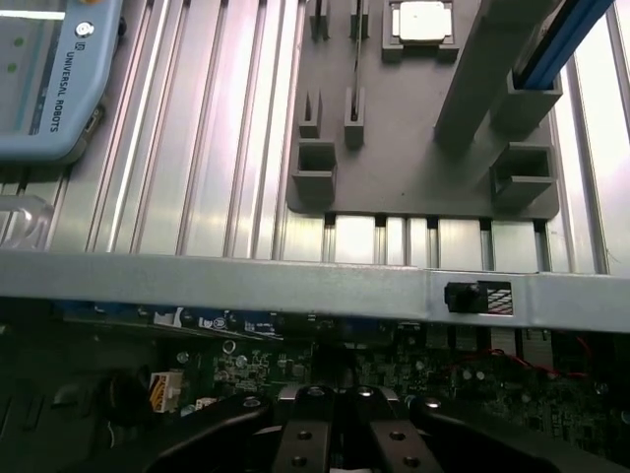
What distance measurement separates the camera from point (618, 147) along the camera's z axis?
308 mm

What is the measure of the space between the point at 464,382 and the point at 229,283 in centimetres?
18.9

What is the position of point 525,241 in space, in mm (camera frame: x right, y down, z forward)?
(160, 1, 292)

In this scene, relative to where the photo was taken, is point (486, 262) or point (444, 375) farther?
point (486, 262)

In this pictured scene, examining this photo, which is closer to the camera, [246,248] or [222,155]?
[246,248]

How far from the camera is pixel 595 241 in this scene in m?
0.29

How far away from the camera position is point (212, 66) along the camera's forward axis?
1.213ft

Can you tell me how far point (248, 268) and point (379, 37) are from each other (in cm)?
30.9

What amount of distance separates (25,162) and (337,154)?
27.2 cm

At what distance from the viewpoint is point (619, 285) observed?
114 millimetres

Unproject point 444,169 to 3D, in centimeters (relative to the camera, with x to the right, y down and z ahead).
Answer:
(10.5, -5.7, 31.1)

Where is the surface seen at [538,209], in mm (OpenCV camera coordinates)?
(172, -24, 294)

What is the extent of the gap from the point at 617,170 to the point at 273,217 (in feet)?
0.90

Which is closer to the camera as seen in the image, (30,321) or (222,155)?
(30,321)

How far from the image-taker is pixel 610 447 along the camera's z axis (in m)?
0.23

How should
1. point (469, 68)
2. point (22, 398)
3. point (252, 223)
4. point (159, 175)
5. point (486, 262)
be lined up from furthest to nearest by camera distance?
point (159, 175) → point (252, 223) → point (486, 262) → point (469, 68) → point (22, 398)

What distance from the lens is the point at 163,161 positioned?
34.2 cm

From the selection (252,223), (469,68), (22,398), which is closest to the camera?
(22,398)

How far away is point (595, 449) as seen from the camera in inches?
9.03

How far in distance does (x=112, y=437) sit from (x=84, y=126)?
10.09 inches

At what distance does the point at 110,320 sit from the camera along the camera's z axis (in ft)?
0.55

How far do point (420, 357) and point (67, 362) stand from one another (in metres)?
0.20

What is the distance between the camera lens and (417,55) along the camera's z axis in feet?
1.13
